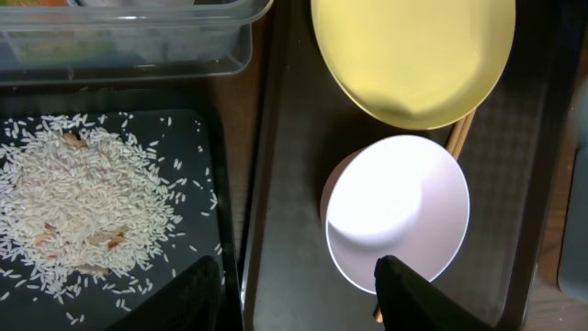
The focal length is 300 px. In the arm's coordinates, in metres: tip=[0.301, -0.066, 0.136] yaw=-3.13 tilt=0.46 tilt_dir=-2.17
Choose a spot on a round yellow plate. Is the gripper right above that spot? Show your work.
Round yellow plate: pixel (415, 51)
Where the gripper would land: (244, 193)
Gap right in the image ≈ 0.147 m
Gap up in the image ≈ 0.120 m
Image right, in the arm's axes = (cos(yaw), sin(yaw)) = (cos(-3.13), sin(-3.13)) = (-1.000, -0.012)
Image up, in the arm's axes = (-sin(yaw), cos(yaw)) = (0.012, -1.000)
Move = gap right × image right + gap up × image up = 0.147 × (-1.000, -0.012) + 0.120 × (0.012, -1.000) = (-0.146, -0.122) m
New position = tip + move = (0.301, -0.066) + (-0.146, -0.122) = (0.155, -0.188) m
Distance to move = √((-0.146)² + (-0.122)²) = 0.190 m
Lined up (within 0.02 m)? 0.190 ≥ 0.02, so no
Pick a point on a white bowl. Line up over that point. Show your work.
White bowl: pixel (395, 199)
Where the gripper would land: (244, 193)
Gap right in the image ≈ 0.136 m
Gap up in the image ≈ -0.010 m
Image right, in the arm's axes = (cos(yaw), sin(yaw)) = (cos(-3.13), sin(-3.13)) = (-1.000, -0.012)
Image up, in the arm's axes = (-sin(yaw), cos(yaw)) = (0.012, -1.000)
Move = gap right × image right + gap up × image up = 0.136 × (-1.000, -0.012) + (-0.010) × (0.012, -1.000) = (-0.136, 0.008) m
New position = tip + move = (0.301, -0.066) + (-0.136, 0.008) = (0.165, -0.058) m
Distance to move = √((-0.136)² + 0.008²) = 0.136 m
Already lined up (within 0.02 m)? 0.136 ≥ 0.02, so no
